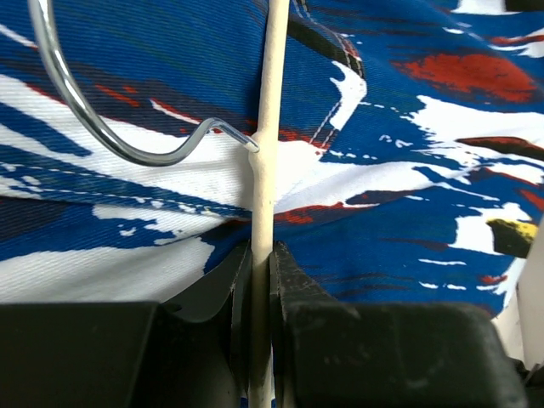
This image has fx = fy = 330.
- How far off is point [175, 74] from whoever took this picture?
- about 11.1 cm
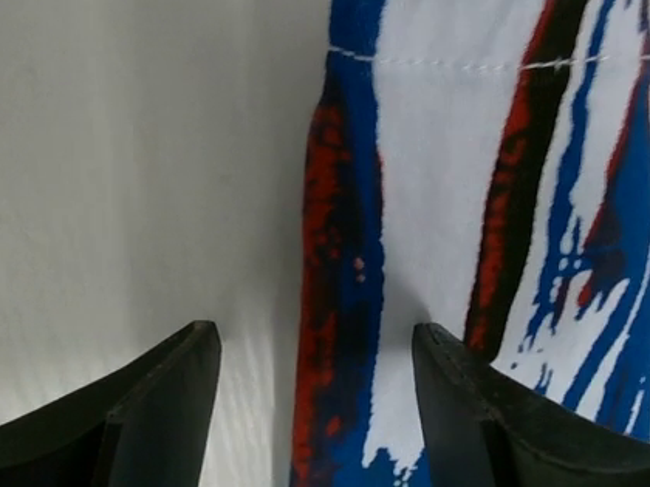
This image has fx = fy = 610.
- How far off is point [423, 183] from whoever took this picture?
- about 13.9 cm
